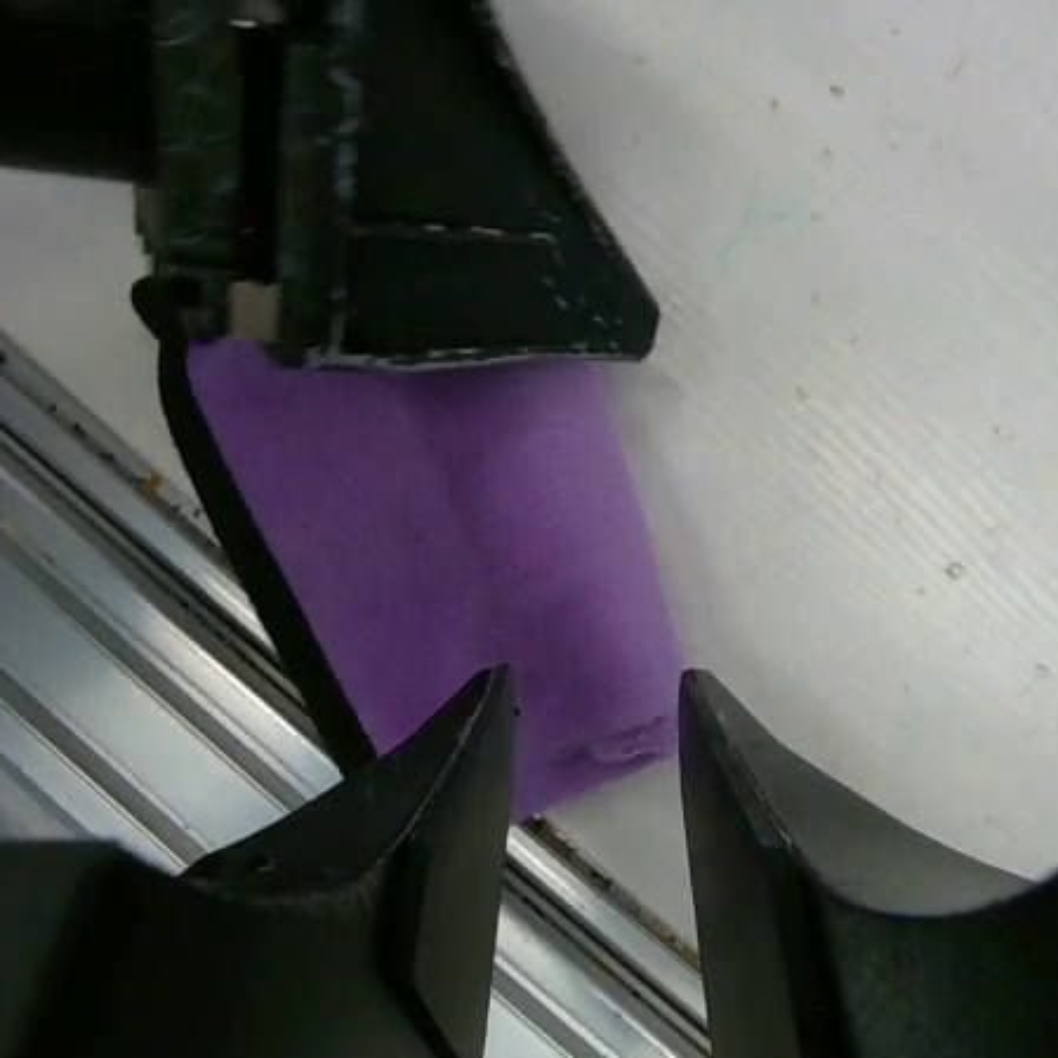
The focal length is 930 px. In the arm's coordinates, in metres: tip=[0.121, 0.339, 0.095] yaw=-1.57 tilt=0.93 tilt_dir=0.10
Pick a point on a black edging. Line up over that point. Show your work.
Black edging: pixel (345, 743)
Spot straight below the gripper: (633, 670)
Gap right in the image ≈ -0.071 m
Gap up in the image ≈ -0.019 m
Image right, in the arm's axes = (cos(yaw), sin(yaw)) = (cos(-1.57), sin(-1.57)) = (0.001, -1.000)
Image up, in the arm's axes = (-sin(yaw), cos(yaw)) = (1.000, 0.001)
Move = gap right · image right + gap up · image up = -0.071 · (0.001, -1.000) + (-0.019) · (1.000, 0.001) = (-0.019, 0.071) m
New position = tip + move = (0.121, 0.339) + (-0.019, 0.071) = (0.102, 0.410) m
Length of the move = √((-0.019)² + 0.071²) = 0.073 m
Already lined up (within 0.02 m)? 0.073 ≥ 0.02, so no
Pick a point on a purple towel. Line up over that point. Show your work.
Purple towel: pixel (451, 524)
Spot straight below the gripper: (633, 670)
Gap right in the image ≈ -0.044 m
Gap up in the image ≈ 0.034 m
Image right, in the arm's axes = (cos(yaw), sin(yaw)) = (cos(-1.57), sin(-1.57)) = (0.001, -1.000)
Image up, in the arm's axes = (-sin(yaw), cos(yaw)) = (1.000, 0.001)
Move = gap right · image right + gap up · image up = -0.044 · (0.001, -1.000) + 0.034 · (1.000, 0.001) = (0.034, 0.044) m
New position = tip + move = (0.121, 0.339) + (0.034, 0.044) = (0.155, 0.383) m
Length of the move = √(0.034² + 0.044²) = 0.056 m
Already lined up (within 0.02 m)? 0.056 ≥ 0.02, so no
